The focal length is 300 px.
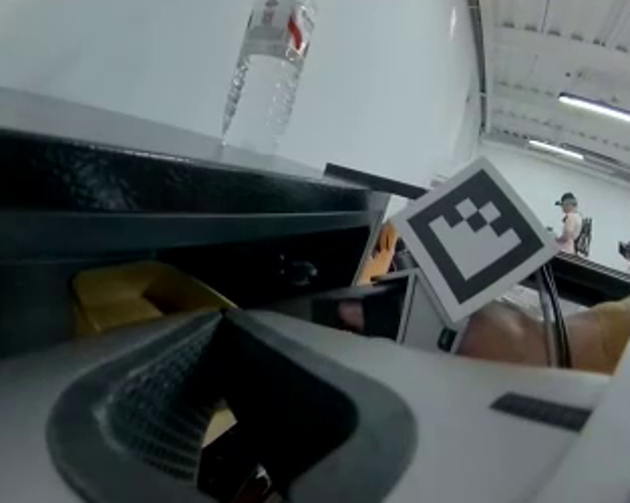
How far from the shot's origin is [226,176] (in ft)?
0.36

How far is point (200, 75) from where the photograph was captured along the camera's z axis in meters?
0.42

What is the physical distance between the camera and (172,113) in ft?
1.36

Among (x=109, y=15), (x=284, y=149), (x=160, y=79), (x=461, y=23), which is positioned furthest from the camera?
(x=461, y=23)

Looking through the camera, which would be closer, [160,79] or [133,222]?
[133,222]

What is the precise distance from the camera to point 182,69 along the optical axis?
1.275 feet

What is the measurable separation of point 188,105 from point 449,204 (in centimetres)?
43.9

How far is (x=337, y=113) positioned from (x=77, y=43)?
76.9 centimetres

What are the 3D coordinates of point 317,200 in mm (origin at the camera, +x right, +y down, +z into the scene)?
(2, -29, 179)

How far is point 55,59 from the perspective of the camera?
0.739 ft

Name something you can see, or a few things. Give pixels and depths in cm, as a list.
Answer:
- container (129, 298): 25.5 cm

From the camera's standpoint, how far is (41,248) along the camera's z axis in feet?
0.20

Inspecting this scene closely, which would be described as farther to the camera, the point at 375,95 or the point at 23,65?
the point at 375,95

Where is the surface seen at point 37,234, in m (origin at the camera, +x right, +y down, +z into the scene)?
(-0.069, 0.000, 0.058)

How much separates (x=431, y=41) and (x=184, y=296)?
1.90 m

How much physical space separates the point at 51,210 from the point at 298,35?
10.91 inches

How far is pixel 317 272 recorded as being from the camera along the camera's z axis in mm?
334

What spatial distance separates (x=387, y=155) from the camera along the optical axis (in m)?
1.46
